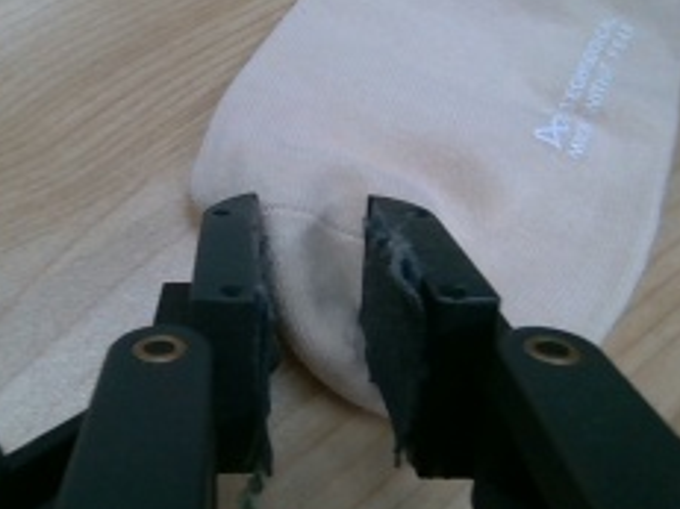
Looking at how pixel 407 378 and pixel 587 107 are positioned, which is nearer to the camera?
pixel 407 378

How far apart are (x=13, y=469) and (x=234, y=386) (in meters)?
0.026

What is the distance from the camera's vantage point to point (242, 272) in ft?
0.258

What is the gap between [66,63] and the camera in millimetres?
121

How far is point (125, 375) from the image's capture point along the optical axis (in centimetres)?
6.4

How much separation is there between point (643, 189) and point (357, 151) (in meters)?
0.069

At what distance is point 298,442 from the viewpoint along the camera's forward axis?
10.5 centimetres

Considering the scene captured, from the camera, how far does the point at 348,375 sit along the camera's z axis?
0.327 ft

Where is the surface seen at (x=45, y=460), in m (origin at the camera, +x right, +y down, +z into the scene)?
(-0.031, 0.022, 0.064)

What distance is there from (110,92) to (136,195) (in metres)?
0.024

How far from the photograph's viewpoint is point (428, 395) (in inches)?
3.10

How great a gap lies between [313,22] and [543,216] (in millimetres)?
64

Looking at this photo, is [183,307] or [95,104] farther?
[95,104]

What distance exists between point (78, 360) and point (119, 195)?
3.1 cm

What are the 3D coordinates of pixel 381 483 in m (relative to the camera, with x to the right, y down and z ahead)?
(0.006, 0.037, 0.106)

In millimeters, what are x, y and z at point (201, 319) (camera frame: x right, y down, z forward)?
(-16, 8, 73)

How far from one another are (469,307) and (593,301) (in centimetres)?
5.8

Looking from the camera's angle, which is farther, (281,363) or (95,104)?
(95,104)

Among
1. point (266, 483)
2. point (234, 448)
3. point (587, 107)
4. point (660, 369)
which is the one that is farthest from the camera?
point (587, 107)

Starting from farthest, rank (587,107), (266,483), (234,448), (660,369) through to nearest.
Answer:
(587,107), (660,369), (266,483), (234,448)

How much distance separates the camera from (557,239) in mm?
124

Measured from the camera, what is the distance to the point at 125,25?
128 millimetres

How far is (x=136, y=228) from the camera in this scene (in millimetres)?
112
